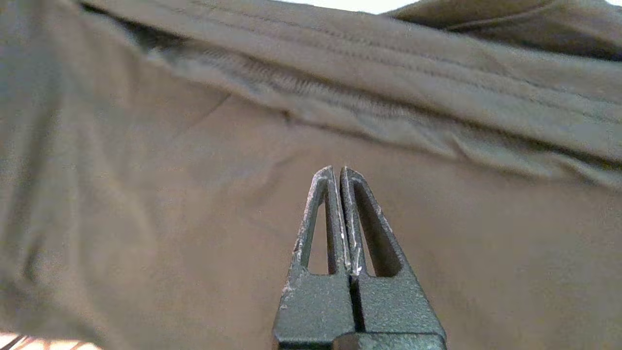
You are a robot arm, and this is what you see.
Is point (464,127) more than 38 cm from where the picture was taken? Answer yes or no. No
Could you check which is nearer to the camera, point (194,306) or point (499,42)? Point (499,42)
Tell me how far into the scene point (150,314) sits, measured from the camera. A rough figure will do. 22 cm
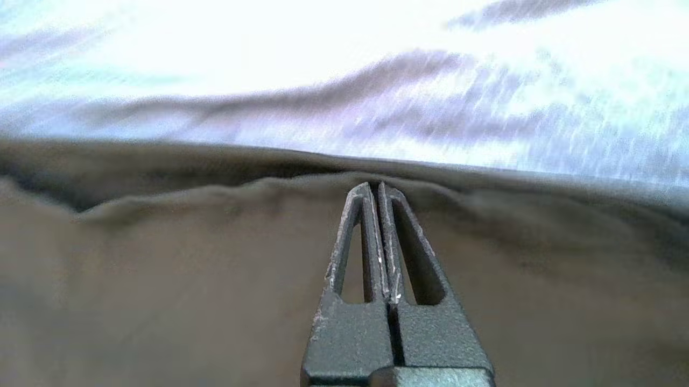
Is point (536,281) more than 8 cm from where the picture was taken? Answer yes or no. Yes
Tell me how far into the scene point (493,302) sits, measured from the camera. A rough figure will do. 15 cm
